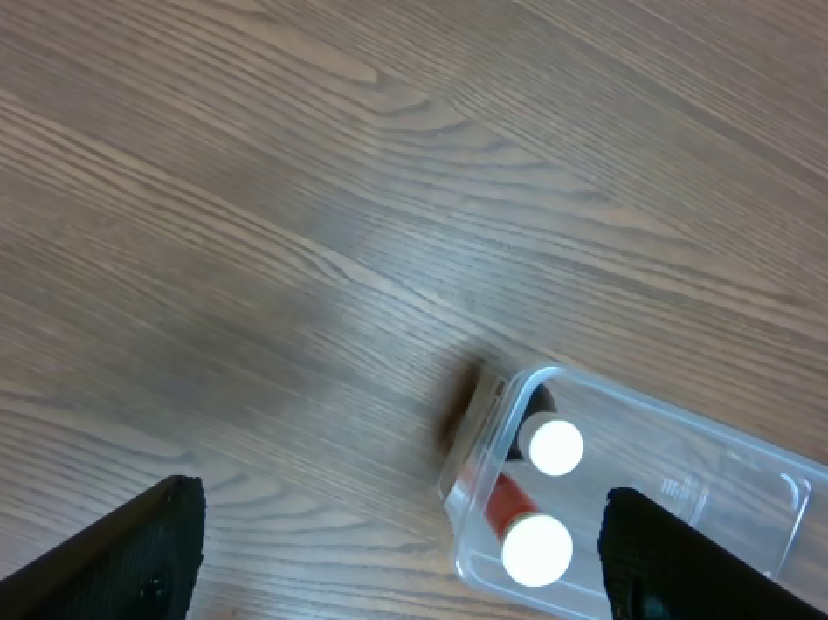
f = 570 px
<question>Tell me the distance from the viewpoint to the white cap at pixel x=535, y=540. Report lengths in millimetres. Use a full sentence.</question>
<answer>The range from the camera to the white cap at pixel x=535, y=540 is 270 mm.</answer>
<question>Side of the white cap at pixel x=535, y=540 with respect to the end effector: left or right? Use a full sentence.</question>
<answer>To reach the white cap at pixel x=535, y=540, the hand has to go right.</answer>
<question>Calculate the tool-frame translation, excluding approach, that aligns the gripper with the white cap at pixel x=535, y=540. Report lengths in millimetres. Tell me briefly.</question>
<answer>Shift 65 mm right and 147 mm down.</answer>
